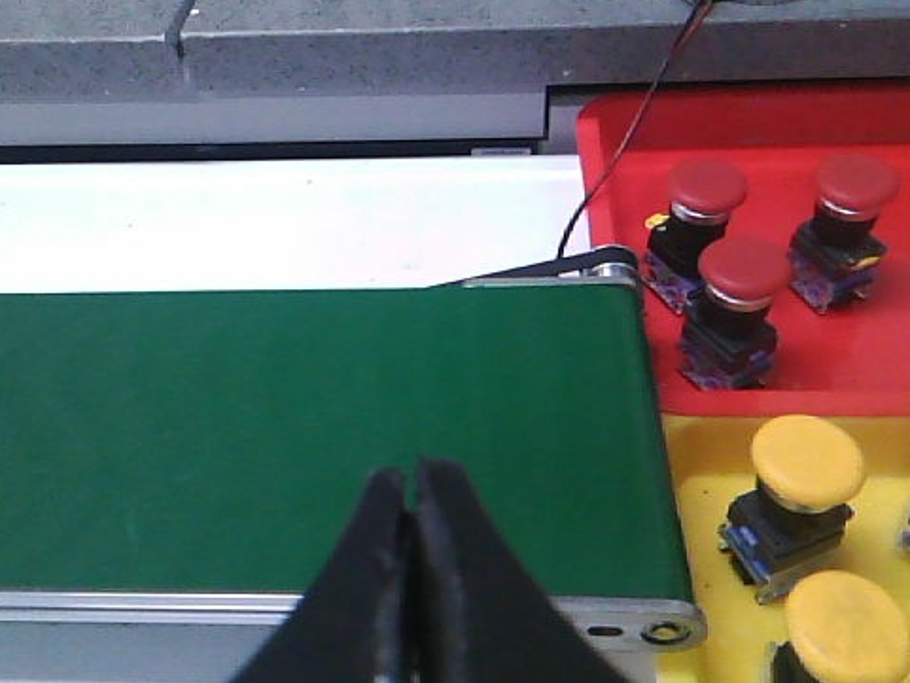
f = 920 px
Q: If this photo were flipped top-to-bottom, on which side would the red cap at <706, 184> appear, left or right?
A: right
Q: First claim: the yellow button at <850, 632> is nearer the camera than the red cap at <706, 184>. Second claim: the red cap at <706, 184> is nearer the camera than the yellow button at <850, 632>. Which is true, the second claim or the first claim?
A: the first claim
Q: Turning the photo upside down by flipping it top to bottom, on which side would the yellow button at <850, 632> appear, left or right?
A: right
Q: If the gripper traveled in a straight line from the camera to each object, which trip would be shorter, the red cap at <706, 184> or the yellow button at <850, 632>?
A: the yellow button
